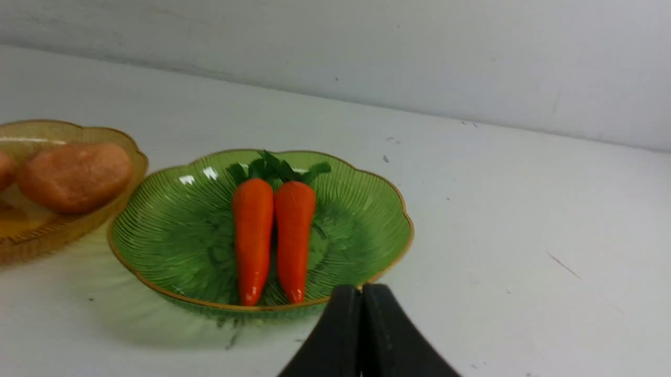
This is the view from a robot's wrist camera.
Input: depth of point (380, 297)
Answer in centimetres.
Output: 10.7cm
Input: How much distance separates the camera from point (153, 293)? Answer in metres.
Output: 0.372m
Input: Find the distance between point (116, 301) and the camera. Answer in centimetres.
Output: 36.2cm
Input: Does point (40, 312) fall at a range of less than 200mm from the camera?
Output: no
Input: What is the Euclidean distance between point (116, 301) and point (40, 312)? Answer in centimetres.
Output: 5.1cm
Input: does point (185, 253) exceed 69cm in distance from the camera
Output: no
